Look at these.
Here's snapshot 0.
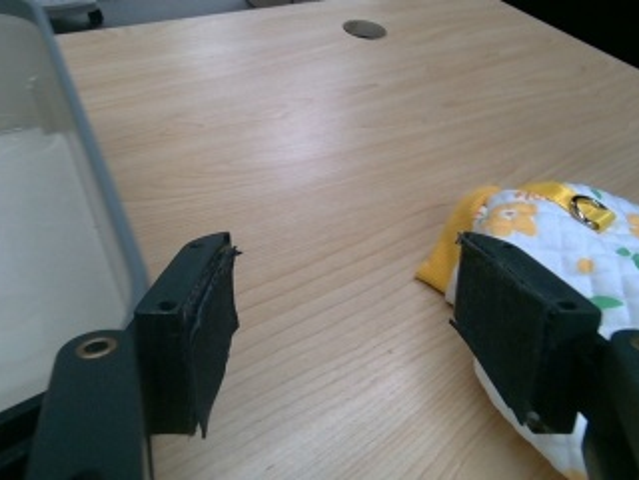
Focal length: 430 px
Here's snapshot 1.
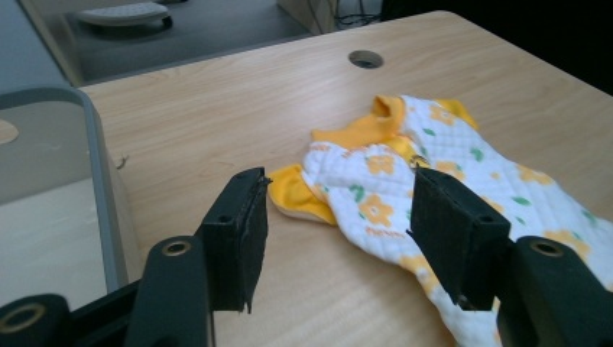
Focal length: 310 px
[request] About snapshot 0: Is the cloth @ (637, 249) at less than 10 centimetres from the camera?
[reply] no
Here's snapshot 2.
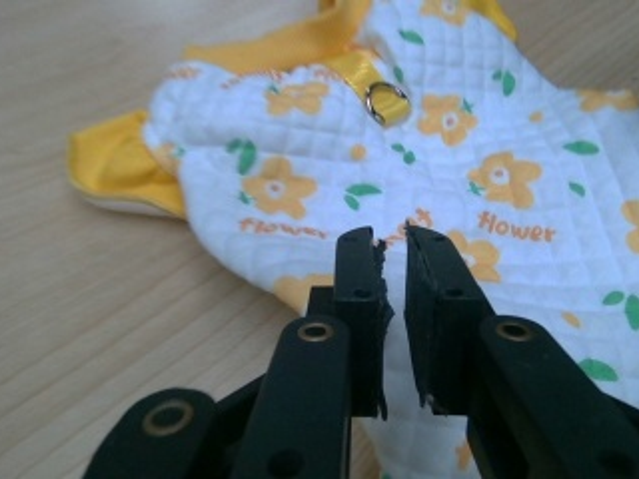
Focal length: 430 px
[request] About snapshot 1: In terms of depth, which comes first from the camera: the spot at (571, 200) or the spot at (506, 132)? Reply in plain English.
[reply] The spot at (571, 200) is closer.
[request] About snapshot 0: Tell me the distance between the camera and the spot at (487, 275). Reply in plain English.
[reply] Roughly 9.0 centimetres from the viewpoint.
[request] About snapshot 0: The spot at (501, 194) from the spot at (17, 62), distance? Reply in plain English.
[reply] Best guess: 29.6 centimetres.
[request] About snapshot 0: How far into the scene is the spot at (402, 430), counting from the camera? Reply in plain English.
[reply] About 19.3 centimetres from the camera.
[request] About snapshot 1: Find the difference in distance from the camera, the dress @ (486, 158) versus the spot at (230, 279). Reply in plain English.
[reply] Around 22.5 centimetres, I think.
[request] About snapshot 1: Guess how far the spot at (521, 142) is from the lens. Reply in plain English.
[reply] That's 33.4 centimetres.
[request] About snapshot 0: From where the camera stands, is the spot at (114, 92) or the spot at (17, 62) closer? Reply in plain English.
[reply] Pretty sure it's the spot at (17, 62).
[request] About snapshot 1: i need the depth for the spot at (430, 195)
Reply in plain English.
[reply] Approximately 8.8 centimetres.
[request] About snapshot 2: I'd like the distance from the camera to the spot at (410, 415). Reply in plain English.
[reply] 9.3 centimetres or so.
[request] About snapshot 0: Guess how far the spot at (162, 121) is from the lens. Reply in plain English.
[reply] Close to 31.8 centimetres.
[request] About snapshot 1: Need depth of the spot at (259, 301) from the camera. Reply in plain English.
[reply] Its depth is about 21.1 centimetres.
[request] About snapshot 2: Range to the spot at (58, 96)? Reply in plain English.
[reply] Maybe 21.9 centimetres.
